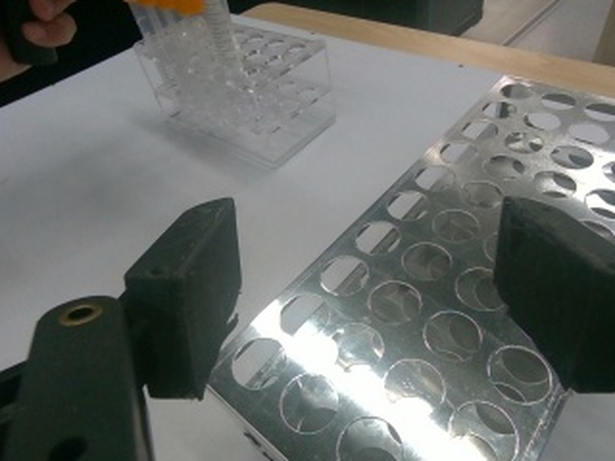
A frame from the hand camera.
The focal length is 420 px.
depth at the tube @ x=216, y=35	31 cm.
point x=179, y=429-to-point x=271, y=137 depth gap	13 cm.
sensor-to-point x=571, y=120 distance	21 cm.
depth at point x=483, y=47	47 cm.
